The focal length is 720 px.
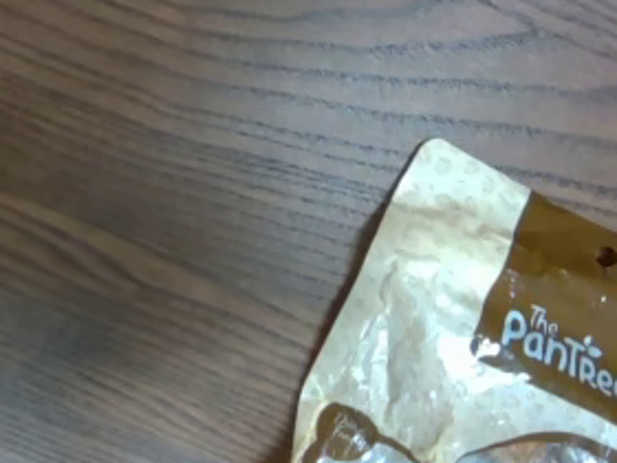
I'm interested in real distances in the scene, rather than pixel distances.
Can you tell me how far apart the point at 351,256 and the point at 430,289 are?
31mm

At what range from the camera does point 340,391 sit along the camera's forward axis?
268 millimetres

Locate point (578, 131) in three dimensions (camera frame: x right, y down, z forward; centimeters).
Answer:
(9.2, -3.4, 27.8)

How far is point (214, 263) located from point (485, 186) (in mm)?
100

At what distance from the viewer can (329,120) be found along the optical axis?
262mm

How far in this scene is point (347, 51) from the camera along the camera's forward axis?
0.26 meters

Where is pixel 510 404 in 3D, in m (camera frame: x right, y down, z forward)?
(0.068, 0.061, 0.262)

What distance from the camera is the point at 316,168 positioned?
264 mm

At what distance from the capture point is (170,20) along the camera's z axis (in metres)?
0.25

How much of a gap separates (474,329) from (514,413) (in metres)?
0.03

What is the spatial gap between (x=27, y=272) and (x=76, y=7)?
95mm

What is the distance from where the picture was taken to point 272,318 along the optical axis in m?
0.27

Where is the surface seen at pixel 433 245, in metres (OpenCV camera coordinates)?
(0.041, 0.006, 0.261)

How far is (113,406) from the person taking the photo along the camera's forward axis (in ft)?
0.87

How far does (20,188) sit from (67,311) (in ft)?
0.16

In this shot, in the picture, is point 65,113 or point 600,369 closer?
point 65,113

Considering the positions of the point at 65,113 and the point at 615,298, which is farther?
the point at 615,298

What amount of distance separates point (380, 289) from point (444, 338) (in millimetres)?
27

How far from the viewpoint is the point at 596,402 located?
266 millimetres

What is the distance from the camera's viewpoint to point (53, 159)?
247mm
